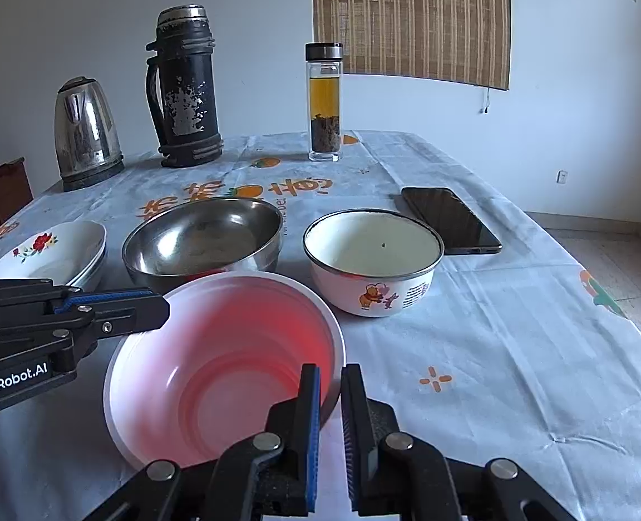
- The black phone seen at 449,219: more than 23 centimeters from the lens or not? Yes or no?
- Yes.
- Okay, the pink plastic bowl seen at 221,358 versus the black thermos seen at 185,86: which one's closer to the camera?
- The pink plastic bowl.
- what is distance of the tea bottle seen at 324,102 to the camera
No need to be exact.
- 56 centimeters.
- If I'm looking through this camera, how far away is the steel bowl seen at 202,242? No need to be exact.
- 29 centimeters.
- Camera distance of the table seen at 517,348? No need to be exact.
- 22 centimeters.
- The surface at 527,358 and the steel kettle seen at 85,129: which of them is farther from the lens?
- The steel kettle seen at 85,129.
